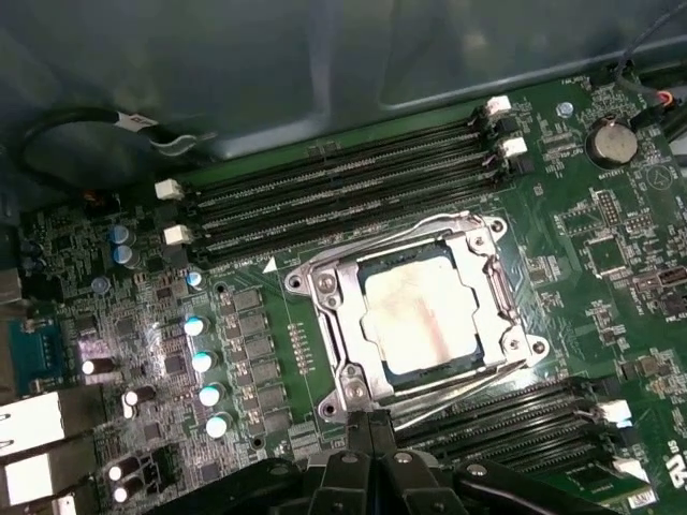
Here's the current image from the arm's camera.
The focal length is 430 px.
Query: Can you tell how far the cpu at 421,313 is from the camera (cm)? Digits only.
Result: 17.7
Query: how far away is the green motherboard at 601,267 from the camera in this shot
Answer in cm. Digits only.
Result: 19.1
Query: Please report the distance between the lens and the metal bracket at 322,295. Answer in cm. Digits only.
Result: 18.0
